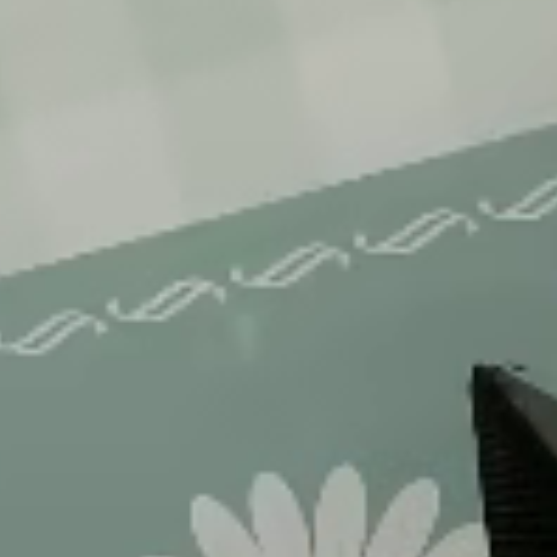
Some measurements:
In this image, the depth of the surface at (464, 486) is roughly 37.0 centimeters.
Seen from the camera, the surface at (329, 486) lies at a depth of 37.2 centimeters.
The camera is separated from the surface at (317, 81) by 35.9 centimeters.
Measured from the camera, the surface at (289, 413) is 37.0 centimeters away.
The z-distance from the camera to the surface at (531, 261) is 36.4 centimeters.
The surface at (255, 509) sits 37.4 centimeters from the camera.
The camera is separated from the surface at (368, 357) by 36.8 centimeters.
